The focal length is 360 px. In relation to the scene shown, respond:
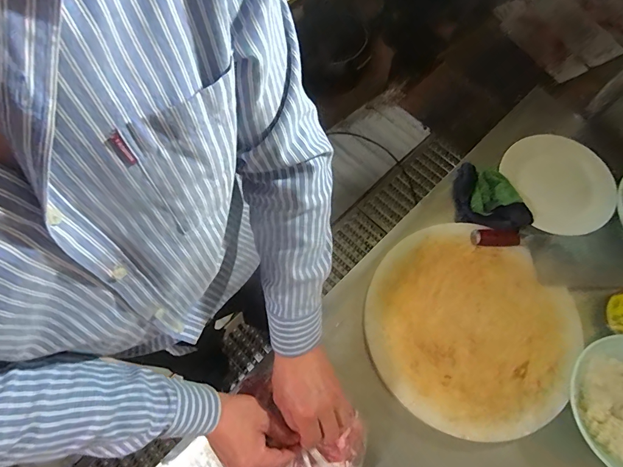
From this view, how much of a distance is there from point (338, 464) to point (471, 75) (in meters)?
1.665

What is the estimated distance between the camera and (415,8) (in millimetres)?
1658

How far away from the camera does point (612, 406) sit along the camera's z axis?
56.0cm

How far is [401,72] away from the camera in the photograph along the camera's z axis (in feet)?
5.815

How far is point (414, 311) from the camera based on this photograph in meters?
0.653

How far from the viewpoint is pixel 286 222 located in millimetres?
403

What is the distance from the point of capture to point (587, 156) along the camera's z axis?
2.544 ft

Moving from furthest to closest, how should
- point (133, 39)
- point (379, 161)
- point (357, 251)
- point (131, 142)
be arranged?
1. point (379, 161)
2. point (357, 251)
3. point (131, 142)
4. point (133, 39)

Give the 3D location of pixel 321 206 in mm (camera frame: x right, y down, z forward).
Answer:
(11, -30, 404)

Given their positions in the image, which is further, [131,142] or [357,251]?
[357,251]

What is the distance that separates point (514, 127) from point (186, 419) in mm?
1423

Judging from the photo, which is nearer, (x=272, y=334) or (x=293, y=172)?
(x=293, y=172)

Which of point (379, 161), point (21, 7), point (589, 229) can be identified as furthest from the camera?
point (379, 161)

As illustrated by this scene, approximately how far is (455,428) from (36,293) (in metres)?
0.610

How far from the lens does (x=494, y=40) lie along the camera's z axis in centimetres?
153.8

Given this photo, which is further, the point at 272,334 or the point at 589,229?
the point at 589,229

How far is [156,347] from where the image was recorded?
46.6cm

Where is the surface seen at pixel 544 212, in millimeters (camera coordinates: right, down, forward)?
(490, -44, 736)

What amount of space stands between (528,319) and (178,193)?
64.2cm

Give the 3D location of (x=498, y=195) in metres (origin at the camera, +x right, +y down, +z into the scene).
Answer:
(0.386, -0.079, 0.728)

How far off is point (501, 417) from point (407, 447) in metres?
0.166

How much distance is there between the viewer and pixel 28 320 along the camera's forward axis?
0.276 meters

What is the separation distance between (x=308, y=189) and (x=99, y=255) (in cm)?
20.2
